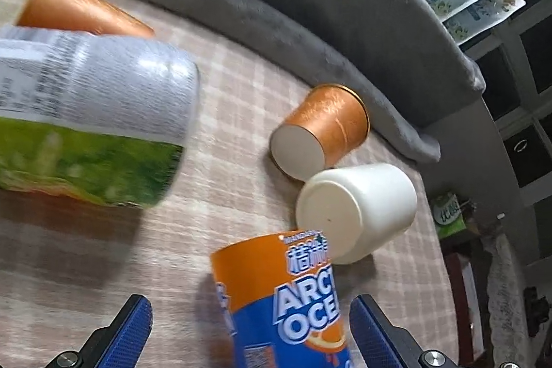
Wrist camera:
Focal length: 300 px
Towing the green-labelled jar and the orange cup at pixel column 325, row 129 away from the lens together, is the orange cup at pixel column 325, row 129 the trailing one?
[a] yes
[b] no
Answer:
b
With view-space z negative in front of the camera, would the white cup at pixel column 359, row 211 or the green-labelled jar have a z of smaller magnitude? Pick the white cup at pixel column 359, row 211 or the green-labelled jar.
[a] the green-labelled jar
[b] the white cup
Answer:
a
Suppose the picture is reflected across a vertical line. Would the green-labelled jar then sit to the left or right of the orange cup at pixel column 325, row 129?
[a] right
[b] left
Answer:
a
A crop window is centered on the white cup at pixel column 359, row 211. To re-center it on the green-labelled jar, which way should it slide, right or left?
[a] left
[b] right
Answer:
a
If this photo were flipped upside down, would the white cup at pixel column 359, row 211 appear below the green-labelled jar?
[a] no
[b] yes
Answer:
a
